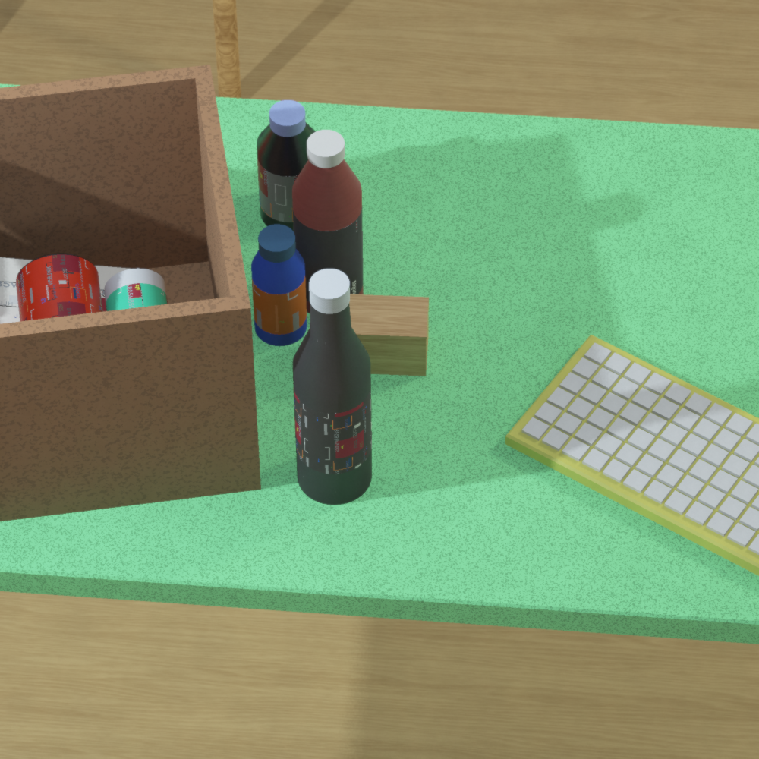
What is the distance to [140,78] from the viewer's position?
2438mm

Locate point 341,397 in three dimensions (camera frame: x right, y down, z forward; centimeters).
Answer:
(-2.9, 1.4, 234.0)

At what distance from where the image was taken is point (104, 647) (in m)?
3.326

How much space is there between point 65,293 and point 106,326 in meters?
0.145

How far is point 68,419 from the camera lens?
234.9 cm

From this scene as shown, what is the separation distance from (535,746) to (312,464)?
919mm

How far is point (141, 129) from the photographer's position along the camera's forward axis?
2.472 m

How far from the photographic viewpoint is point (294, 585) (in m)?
2.391

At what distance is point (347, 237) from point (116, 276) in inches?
7.64

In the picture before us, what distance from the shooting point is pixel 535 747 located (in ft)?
10.634

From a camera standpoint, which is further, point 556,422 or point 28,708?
point 28,708

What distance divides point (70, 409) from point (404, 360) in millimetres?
310

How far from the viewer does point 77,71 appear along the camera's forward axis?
12.770 feet

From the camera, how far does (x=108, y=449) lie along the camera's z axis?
2.384m

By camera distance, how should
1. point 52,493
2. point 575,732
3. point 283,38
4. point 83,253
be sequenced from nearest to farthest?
point 52,493, point 83,253, point 575,732, point 283,38

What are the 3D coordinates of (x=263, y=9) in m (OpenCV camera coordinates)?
(-0.149, -0.477, 3.963)

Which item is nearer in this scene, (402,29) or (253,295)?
(253,295)
